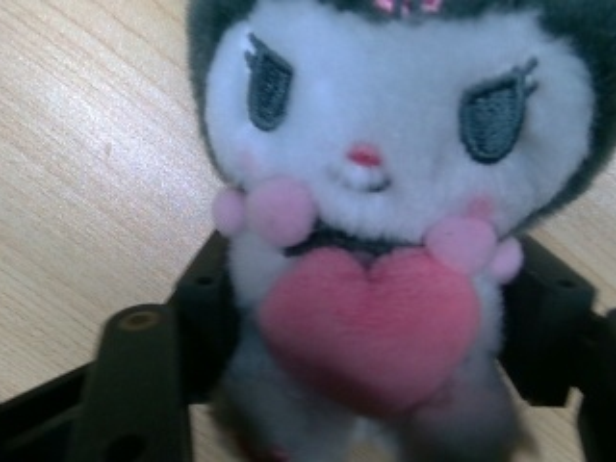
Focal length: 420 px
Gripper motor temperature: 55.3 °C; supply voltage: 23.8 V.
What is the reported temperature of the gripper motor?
55.3 °C

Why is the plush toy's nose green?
The nose is not green; it is a pinkish red.

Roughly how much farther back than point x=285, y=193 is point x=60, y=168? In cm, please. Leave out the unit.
4.9

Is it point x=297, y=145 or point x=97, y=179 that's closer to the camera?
point x=297, y=145

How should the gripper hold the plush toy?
It should close gently around the body, as the toy is soft and easily compressed.

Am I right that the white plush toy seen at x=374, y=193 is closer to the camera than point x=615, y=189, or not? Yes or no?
yes

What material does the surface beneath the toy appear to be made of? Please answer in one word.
Wood

